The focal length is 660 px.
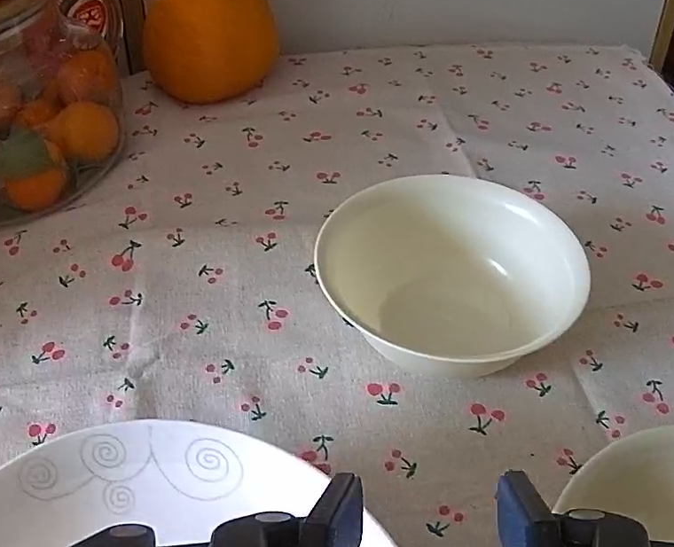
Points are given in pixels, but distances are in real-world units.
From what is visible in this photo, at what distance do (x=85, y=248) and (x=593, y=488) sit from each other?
0.276 meters

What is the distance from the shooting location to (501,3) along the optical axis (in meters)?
0.526

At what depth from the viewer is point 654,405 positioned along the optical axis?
0.265m

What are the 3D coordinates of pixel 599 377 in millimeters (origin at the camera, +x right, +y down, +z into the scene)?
(118, 46, 278)

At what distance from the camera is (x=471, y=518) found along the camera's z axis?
23.2 centimetres

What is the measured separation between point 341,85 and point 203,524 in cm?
34.5

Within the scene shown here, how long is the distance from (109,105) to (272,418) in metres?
0.235

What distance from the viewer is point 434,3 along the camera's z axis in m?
0.521

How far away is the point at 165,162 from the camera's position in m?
0.398

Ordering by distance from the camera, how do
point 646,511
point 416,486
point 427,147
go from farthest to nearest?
point 427,147 → point 416,486 → point 646,511

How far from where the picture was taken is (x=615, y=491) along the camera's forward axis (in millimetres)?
188

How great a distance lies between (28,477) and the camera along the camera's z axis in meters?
0.200

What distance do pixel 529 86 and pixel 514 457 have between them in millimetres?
328

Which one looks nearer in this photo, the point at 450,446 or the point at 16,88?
the point at 450,446

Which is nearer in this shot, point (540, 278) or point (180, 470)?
point (180, 470)

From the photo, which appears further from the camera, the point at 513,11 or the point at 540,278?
the point at 513,11

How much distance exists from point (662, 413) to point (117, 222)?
29.8cm

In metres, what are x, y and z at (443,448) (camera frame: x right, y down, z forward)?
(0.042, 0.070, 0.256)

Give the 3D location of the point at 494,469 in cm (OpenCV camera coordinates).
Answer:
(6.1, 7.7, 24.7)

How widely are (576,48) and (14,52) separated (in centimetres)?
44.1

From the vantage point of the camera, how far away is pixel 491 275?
0.319 m

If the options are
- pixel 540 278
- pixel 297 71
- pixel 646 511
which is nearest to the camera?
pixel 646 511

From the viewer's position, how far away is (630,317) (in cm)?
30.2
